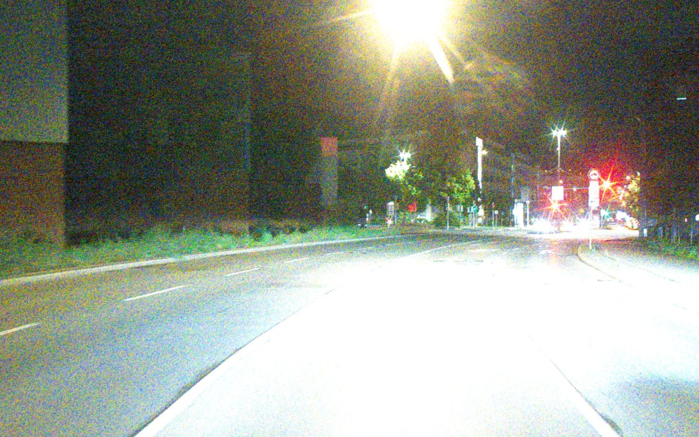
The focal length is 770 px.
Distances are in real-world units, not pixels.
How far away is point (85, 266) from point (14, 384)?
1358 centimetres

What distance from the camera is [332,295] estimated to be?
1541cm

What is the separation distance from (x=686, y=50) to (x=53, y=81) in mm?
54976

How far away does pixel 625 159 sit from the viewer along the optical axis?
37.7 metres

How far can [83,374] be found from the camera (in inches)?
296

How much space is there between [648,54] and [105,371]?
67.7 meters

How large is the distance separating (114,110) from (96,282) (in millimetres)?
19184

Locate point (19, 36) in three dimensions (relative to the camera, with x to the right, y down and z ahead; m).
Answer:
(-11.29, -5.95, 27.08)

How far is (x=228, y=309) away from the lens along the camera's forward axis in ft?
42.5

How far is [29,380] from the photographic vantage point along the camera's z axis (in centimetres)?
733

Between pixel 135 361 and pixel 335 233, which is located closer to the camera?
pixel 135 361

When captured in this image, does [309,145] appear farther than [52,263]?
Yes

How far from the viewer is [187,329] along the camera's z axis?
10.6m

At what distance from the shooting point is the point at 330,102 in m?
59.9

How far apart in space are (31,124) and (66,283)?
40.5 feet

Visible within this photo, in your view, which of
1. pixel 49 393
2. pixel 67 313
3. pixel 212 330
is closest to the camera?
pixel 49 393

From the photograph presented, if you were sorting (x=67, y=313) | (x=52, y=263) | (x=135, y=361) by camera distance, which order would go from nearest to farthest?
1. (x=135, y=361)
2. (x=67, y=313)
3. (x=52, y=263)

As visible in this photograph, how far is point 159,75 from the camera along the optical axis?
3513 cm

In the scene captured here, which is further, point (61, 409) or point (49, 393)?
point (49, 393)

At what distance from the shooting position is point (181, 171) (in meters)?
47.0

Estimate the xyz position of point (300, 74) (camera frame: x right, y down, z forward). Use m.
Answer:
(-3.59, -10.19, 57.46)

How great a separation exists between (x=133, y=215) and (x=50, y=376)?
39016 millimetres

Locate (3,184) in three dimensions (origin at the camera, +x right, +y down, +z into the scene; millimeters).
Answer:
(-11777, -1111, 26900)
